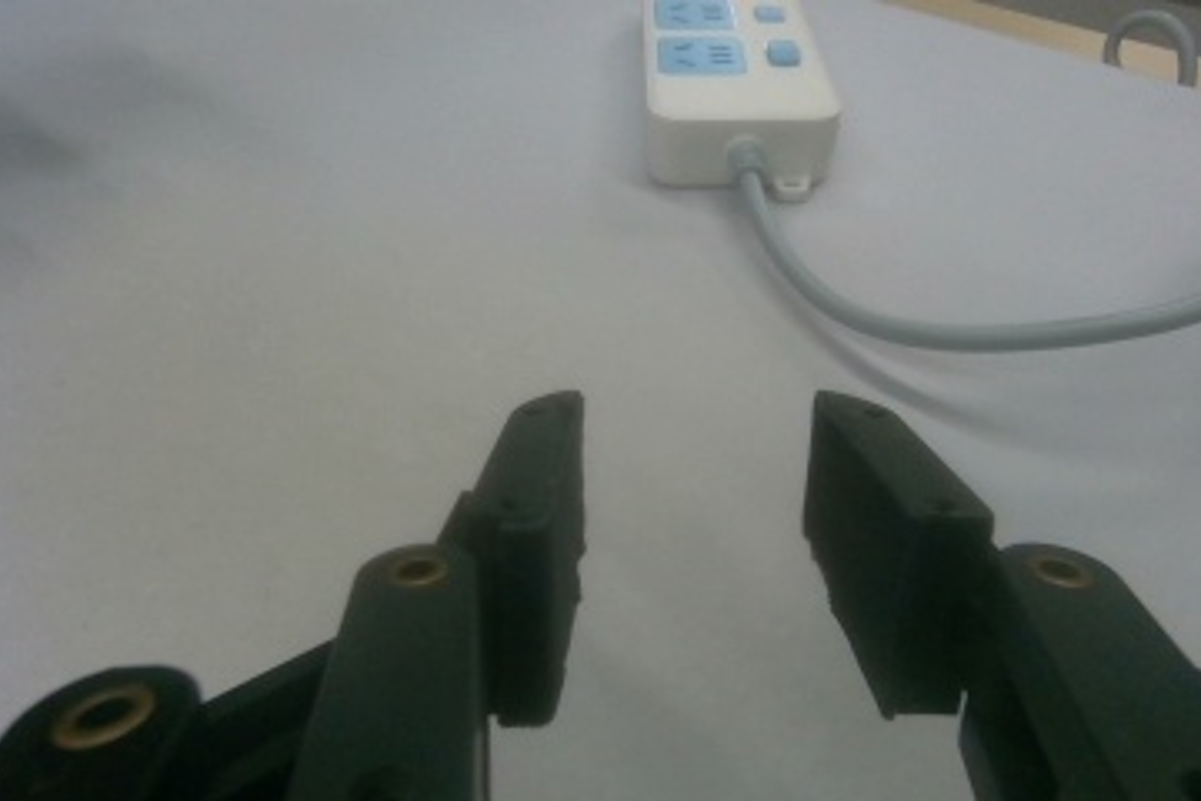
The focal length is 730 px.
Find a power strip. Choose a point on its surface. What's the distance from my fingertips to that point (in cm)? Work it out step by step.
Where the fingertips would meet: at (690, 442), depth ≈ 11.2 cm
Power strip: at (735, 68), depth ≈ 28.1 cm
Forward = object depth − fingertip depth = 28.1 − 11.2 = 16.9 cm
Right of the fingertips ≈ 3.1 cm
Down from the fingertips ≈ -13.5 cm
Total distance = √(forward² + right² + down²) = √(16.9² + 3.1² + (-13.5)²) = 21.9 cm
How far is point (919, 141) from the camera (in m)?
0.302
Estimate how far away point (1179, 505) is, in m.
0.185
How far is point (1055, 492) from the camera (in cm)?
18.8
